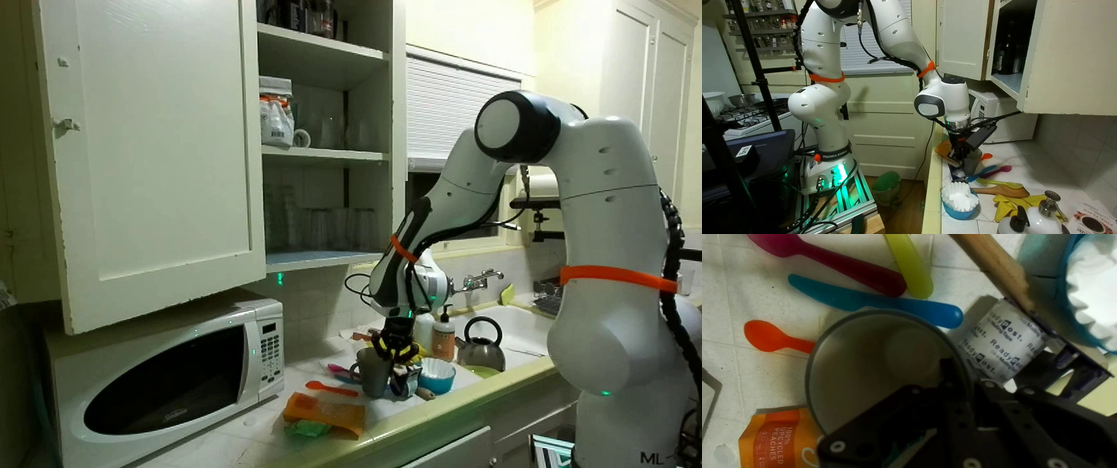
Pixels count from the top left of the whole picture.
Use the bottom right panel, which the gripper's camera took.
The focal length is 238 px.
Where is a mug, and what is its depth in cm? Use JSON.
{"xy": [844, 386], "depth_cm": 18.2}
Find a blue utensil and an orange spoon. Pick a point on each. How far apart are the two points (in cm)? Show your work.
Blue utensil: pixel (831, 296), depth ≈ 23.2 cm
Orange spoon: pixel (766, 335), depth ≈ 26.1 cm
Offset in the image plane ≈ 8.8 cm
Depth offset = 26.1 - 23.2 = 2.9 cm
Total distance = √(offset in the image plane² + depth offset²) = √(8.8² + 2.9²) = 9.3 cm
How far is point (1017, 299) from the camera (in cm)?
19.5
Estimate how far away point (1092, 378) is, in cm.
16.8
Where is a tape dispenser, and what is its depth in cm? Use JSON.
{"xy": [1002, 341], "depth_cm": 18.1}
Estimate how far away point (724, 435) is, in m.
0.323
